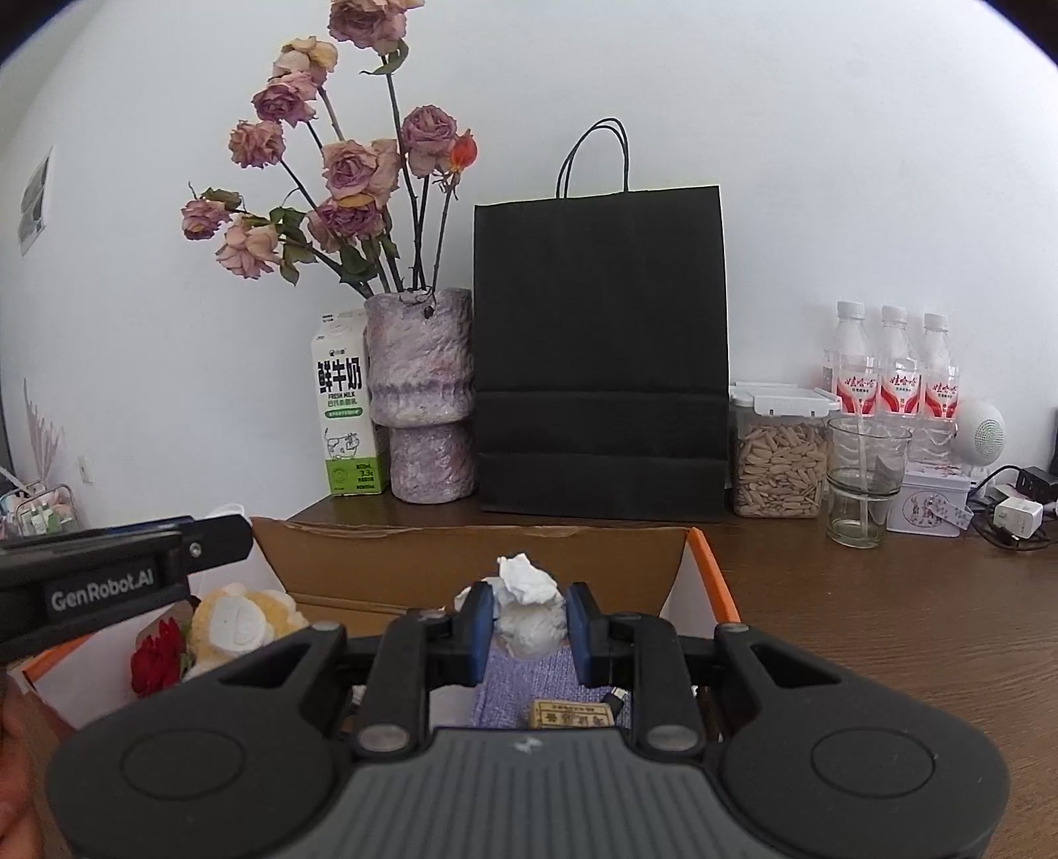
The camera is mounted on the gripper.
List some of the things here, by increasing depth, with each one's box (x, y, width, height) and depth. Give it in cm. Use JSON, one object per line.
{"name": "yellow plush toy", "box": [184, 584, 124, 95], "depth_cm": 18.0}
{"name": "red artificial flower", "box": [130, 619, 56, 79], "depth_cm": 18.6}
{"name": "dried pink rose", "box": [253, 71, 64, 55], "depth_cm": 30.9}
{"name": "dried pink rose", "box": [401, 105, 56, 73], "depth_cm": 36.1}
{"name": "dried pink rose", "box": [323, 139, 77, 68], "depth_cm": 36.7}
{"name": "clear drinking glass", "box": [827, 415, 85, 133], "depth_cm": 36.8}
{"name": "dried pink rose", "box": [229, 120, 57, 48], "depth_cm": 39.0}
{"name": "dried pink rose", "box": [317, 198, 68, 41], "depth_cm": 39.3}
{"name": "dried pink rose", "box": [216, 217, 65, 63], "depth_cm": 40.7}
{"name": "clear plastic bottle", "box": [910, 313, 49, 151], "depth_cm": 42.4}
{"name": "clear plastic bottle", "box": [877, 305, 44, 125], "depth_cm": 42.9}
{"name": "clear plastic food container", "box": [729, 383, 111, 135], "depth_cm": 43.6}
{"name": "dried pink rose", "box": [181, 199, 50, 42], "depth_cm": 43.7}
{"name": "black paper bag", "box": [475, 120, 254, 400], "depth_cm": 46.3}
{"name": "stone flower vase", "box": [365, 289, 111, 215], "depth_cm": 50.1}
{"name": "green white milk carton", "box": [312, 309, 77, 187], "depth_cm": 58.5}

